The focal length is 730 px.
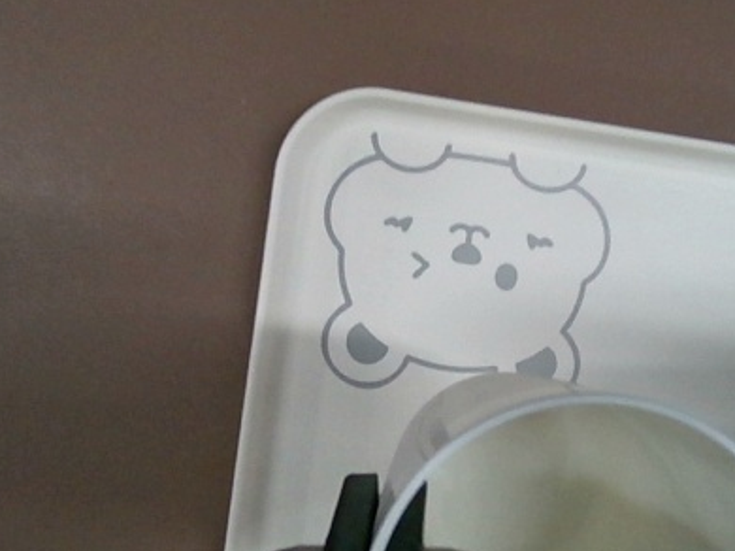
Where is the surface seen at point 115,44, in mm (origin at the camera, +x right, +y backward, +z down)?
(-88, -262, -81)

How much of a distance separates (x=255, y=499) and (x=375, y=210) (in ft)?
0.361

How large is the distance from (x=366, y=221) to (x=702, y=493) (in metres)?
0.144

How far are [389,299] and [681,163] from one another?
4.65 inches

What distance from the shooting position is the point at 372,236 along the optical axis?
0.854ft

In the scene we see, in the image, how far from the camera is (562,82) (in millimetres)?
262

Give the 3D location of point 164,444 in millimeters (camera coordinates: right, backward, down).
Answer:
(-71, -266, 60)

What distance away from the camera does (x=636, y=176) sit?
260mm

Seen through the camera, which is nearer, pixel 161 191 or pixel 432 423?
pixel 432 423

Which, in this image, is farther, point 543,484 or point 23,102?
point 23,102

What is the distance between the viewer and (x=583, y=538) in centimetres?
19.6

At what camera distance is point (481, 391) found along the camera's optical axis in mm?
207

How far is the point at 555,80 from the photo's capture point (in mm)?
262

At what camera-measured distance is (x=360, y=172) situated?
0.851 ft

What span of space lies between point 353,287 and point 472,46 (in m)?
0.097

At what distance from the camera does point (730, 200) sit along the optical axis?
26.0cm

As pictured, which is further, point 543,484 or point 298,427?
point 298,427

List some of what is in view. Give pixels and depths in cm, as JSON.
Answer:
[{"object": "bear drawing", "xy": [464, 261], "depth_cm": 26.1}]
